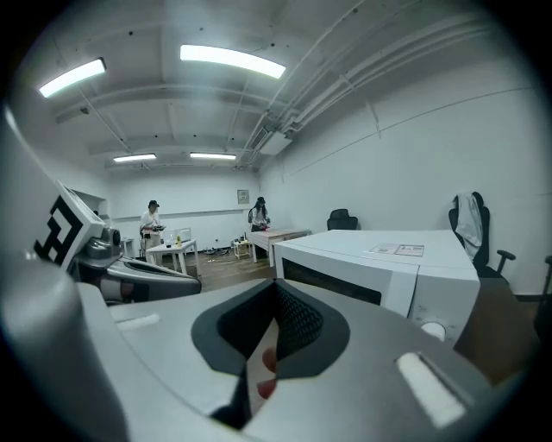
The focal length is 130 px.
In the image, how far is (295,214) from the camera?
3255 millimetres

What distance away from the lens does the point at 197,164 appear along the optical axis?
385.2 centimetres

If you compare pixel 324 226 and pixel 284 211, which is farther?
pixel 284 211

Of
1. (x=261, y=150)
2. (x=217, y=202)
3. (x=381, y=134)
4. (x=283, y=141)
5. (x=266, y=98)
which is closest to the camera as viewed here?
(x=381, y=134)

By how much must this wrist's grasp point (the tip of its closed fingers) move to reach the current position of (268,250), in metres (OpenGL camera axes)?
(-0.138, -0.562, -2.171)

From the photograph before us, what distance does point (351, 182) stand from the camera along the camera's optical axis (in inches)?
73.95

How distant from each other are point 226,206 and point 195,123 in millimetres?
2827

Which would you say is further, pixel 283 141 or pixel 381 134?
pixel 283 141

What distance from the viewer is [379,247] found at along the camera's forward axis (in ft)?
0.70

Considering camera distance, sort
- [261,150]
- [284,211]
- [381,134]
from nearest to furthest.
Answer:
[381,134] < [261,150] < [284,211]

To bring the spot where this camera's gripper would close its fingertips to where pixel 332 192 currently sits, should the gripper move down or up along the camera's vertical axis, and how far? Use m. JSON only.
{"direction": "up", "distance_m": 0.489}

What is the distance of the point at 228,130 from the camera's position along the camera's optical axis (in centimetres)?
289.0

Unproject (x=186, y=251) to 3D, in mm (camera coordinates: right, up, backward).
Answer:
(-3060, -1205, -3854)

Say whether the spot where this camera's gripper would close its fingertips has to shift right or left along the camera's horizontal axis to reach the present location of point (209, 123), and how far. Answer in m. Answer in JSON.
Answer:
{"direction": "left", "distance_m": 1.573}

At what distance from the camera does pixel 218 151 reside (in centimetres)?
339.9

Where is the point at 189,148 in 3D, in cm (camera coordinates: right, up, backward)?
(-244.0, 187.8, -301.4)

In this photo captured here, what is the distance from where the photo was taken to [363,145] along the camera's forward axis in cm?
160.4

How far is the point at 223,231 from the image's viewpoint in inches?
178.11

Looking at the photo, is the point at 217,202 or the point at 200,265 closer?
the point at 200,265

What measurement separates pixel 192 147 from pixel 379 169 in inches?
163.97

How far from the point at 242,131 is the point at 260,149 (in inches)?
26.30

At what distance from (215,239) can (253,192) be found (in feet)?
7.49

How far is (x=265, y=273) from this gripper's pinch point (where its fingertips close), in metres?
0.71

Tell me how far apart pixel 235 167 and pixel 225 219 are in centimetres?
192.9

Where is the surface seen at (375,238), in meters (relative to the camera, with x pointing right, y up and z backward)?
(0.247, -0.056, -0.279)

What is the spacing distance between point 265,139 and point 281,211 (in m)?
2.00

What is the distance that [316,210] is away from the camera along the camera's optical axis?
8.533 ft
